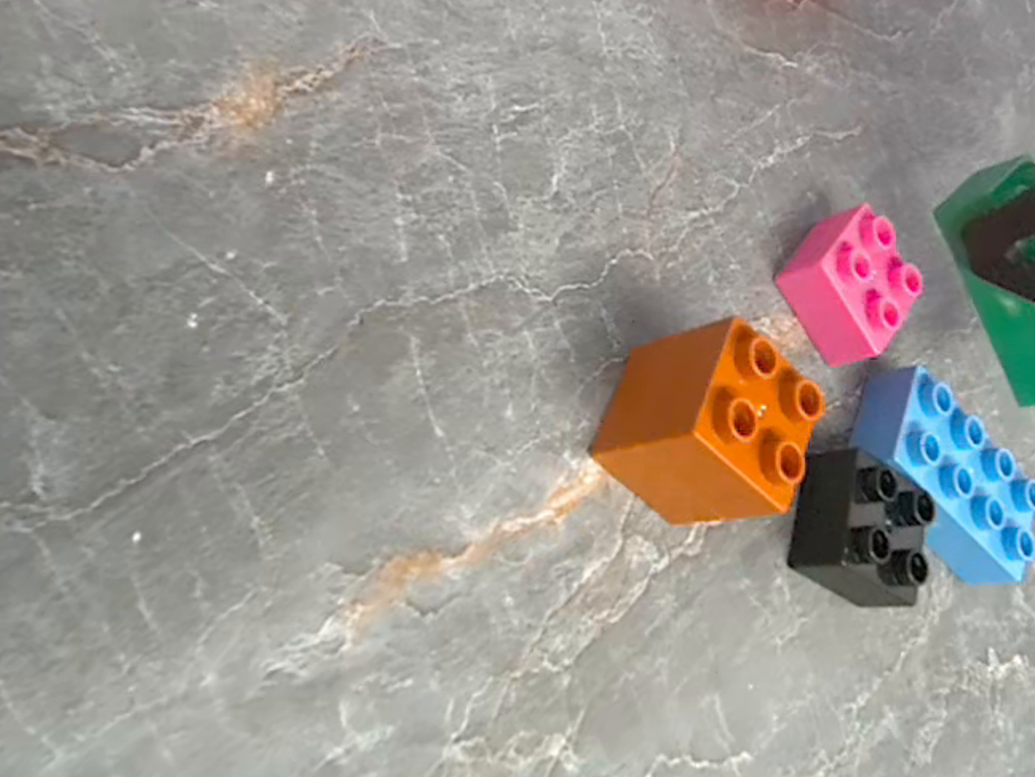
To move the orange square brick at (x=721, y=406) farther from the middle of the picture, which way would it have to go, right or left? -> Right.
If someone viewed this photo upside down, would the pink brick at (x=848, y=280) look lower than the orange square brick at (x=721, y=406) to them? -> Yes.
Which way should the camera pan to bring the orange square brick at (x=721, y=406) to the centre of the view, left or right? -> Right.
